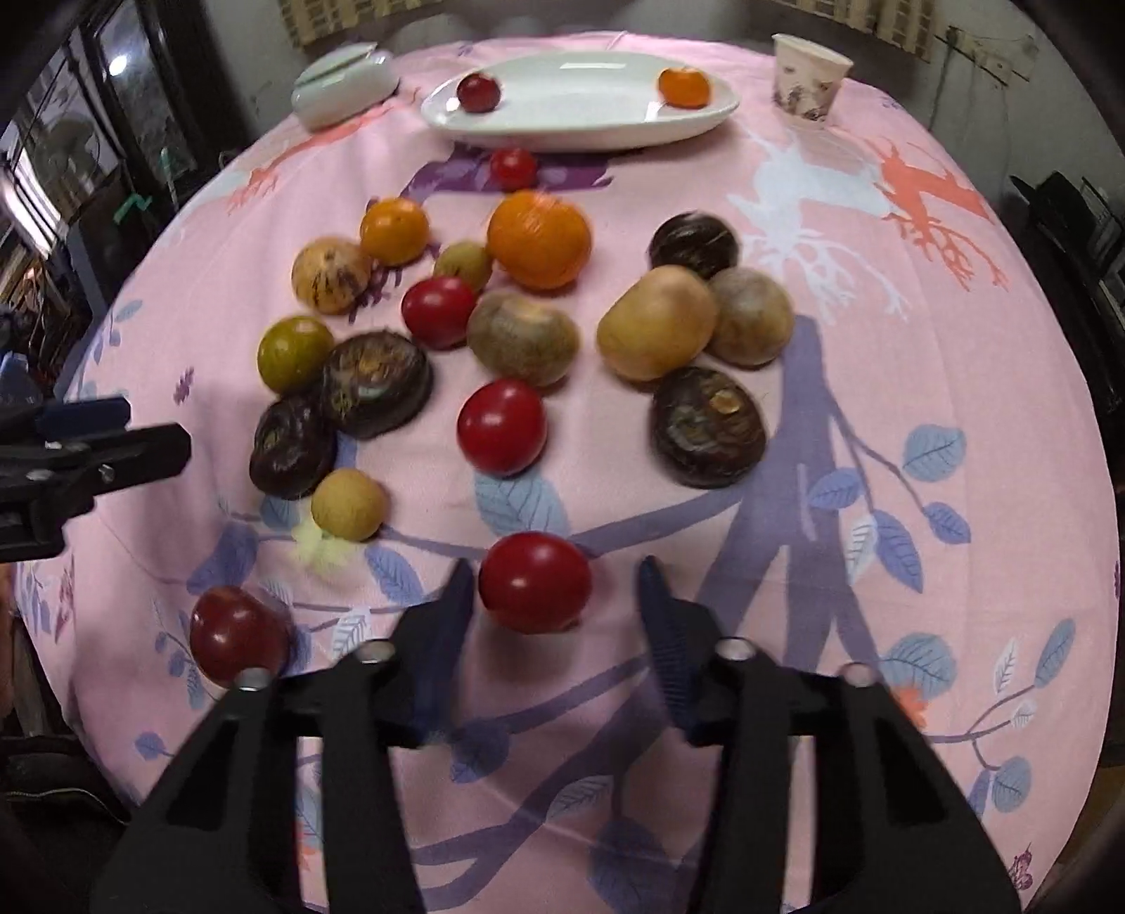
- the glossy bright red tomato near <501, 423> width: 3.0 cm
- foreground pick, the glossy bright red tomato near <501, 423> vs the orange near <541, 239>: The glossy bright red tomato
- real distance the long white oval plate near <564, 100> to the glossy bright red tomato near <501, 423>: 33.6 cm
